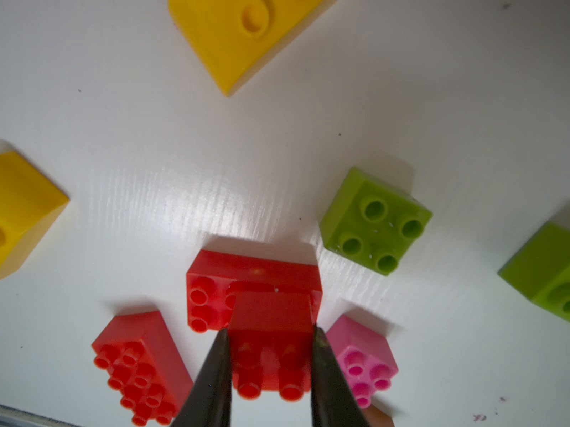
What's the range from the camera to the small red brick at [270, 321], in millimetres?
It's roughly 92 mm from the lens.
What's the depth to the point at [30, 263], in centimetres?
12.3 cm from the camera.
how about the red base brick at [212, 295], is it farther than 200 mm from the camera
No.
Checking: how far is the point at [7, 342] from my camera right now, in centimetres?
The point at [7, 342] sits about 14.2 cm away.
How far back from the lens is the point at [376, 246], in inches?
The point at [376, 246] sits about 3.9 in away.
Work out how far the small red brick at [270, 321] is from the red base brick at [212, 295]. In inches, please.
I get 1.4 in.
